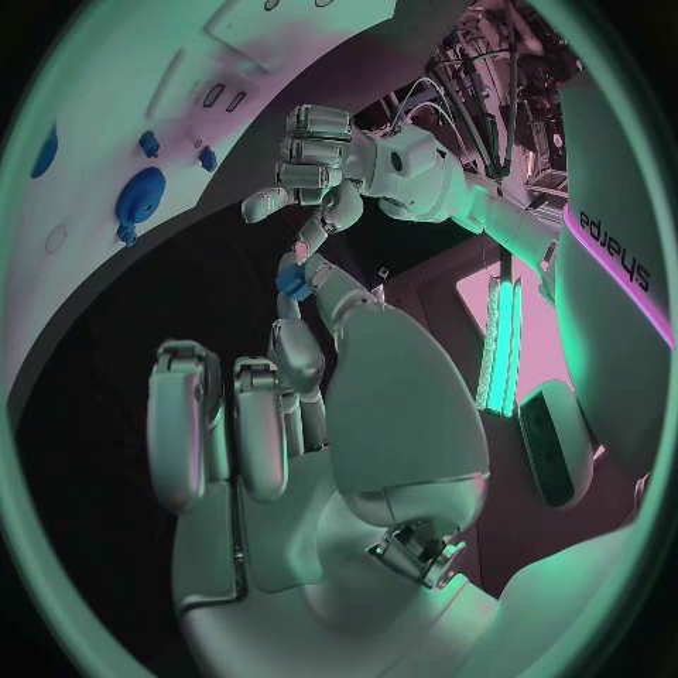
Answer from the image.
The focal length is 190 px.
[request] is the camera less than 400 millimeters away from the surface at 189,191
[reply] yep
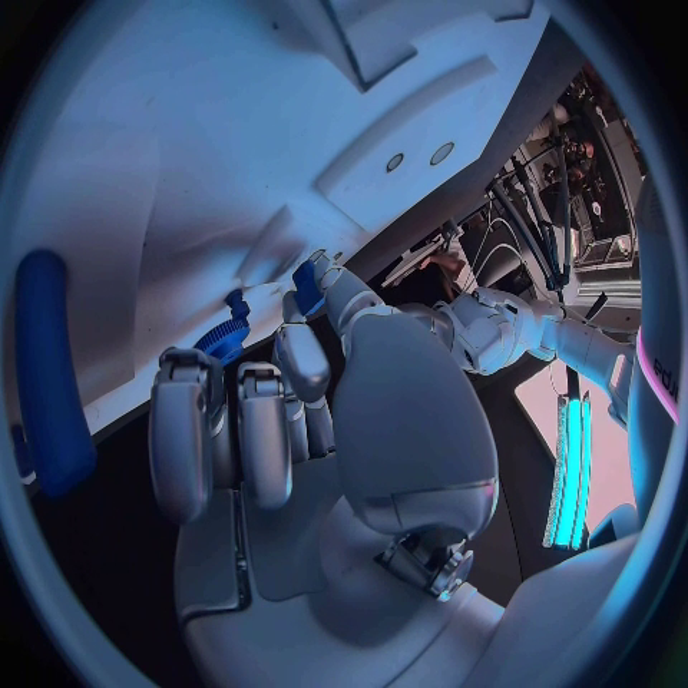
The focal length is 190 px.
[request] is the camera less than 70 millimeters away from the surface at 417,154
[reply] nope
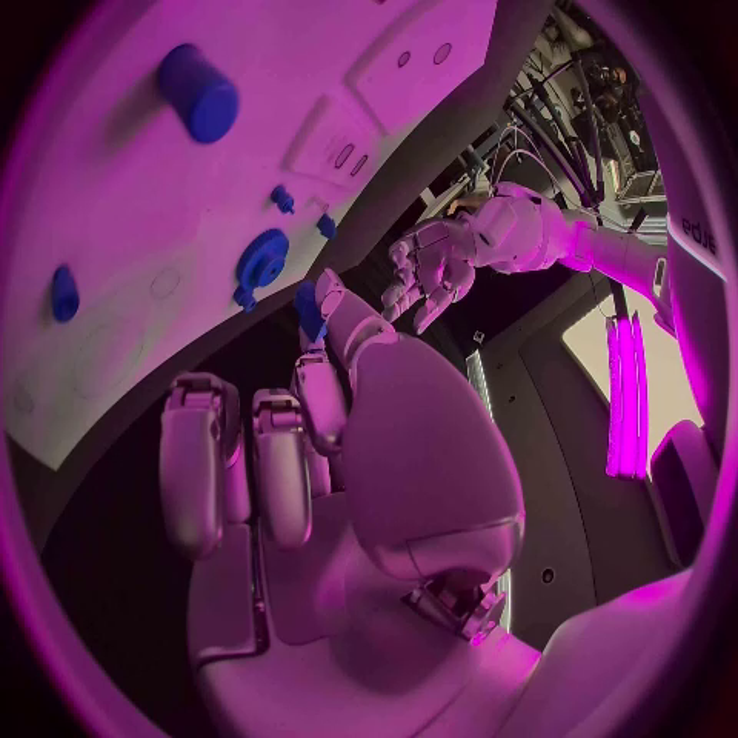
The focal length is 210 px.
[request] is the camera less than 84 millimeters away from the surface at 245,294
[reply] nope
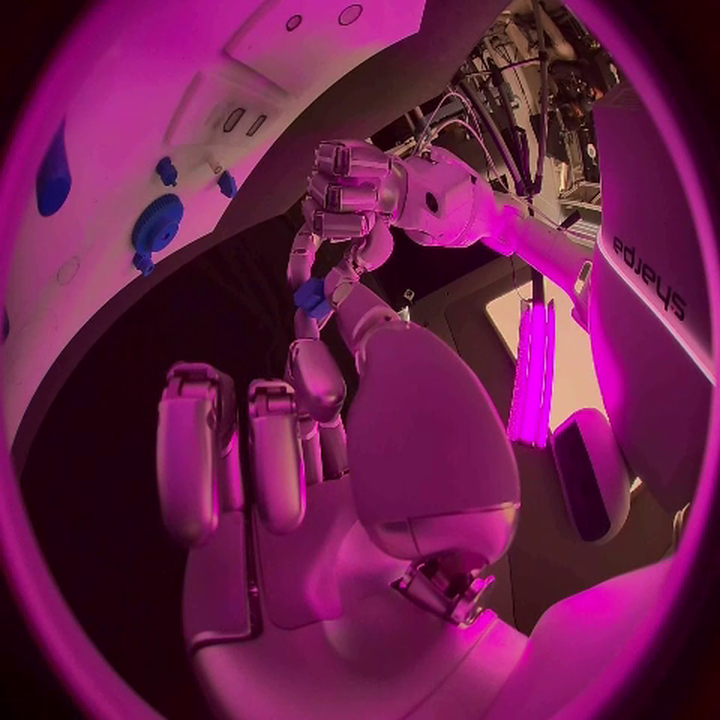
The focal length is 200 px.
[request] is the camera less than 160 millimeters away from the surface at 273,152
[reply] nope
